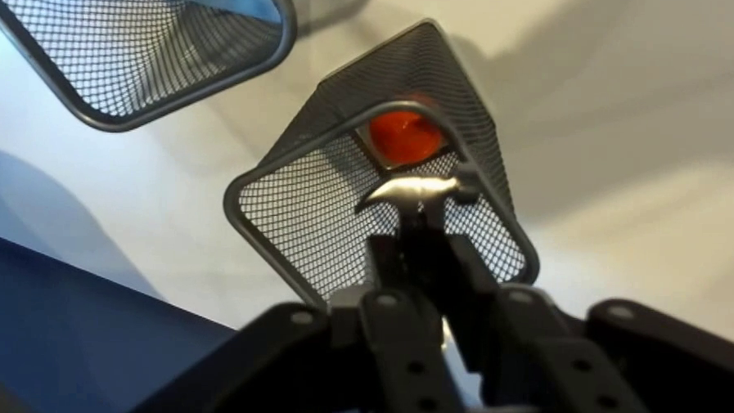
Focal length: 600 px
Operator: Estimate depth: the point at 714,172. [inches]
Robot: 13.0
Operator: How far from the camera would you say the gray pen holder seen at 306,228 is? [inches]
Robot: 10.5
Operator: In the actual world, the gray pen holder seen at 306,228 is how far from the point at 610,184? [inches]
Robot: 7.0
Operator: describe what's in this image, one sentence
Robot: A wrist-camera view of a black gripper holding a small hammer over a dark wire mesh container with a red-orange object inside, with a second mesh container at the upper left on a white surface.
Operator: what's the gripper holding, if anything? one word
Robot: Hammer
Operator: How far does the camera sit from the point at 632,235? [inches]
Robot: 14.3
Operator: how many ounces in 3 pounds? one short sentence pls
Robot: There are 48 ounces in 3 pounds.
